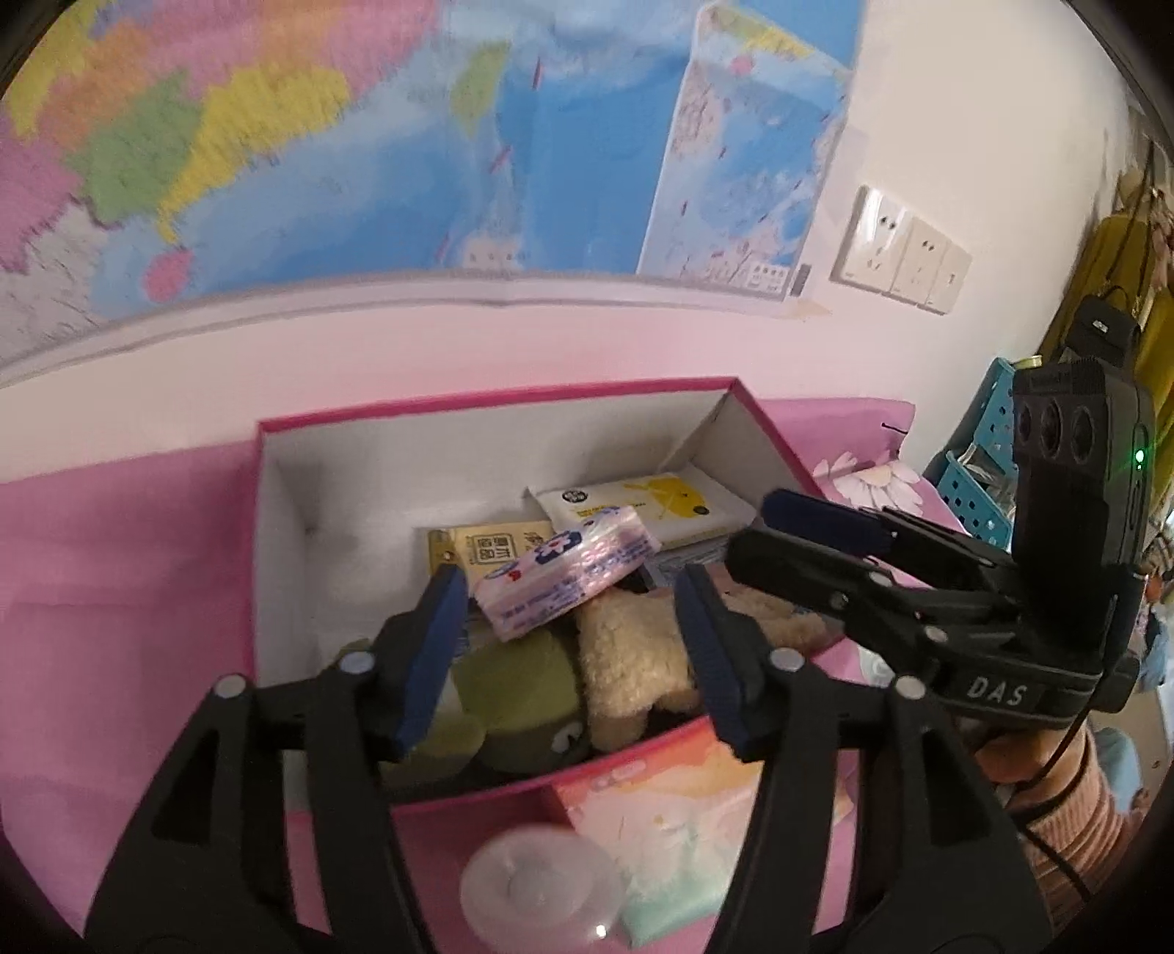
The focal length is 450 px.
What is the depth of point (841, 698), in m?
0.06
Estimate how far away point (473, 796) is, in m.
0.11
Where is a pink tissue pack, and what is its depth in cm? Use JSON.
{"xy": [588, 558], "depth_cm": 17.4}
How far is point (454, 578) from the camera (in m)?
0.11
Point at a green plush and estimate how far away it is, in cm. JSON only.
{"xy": [519, 687], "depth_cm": 15.7}
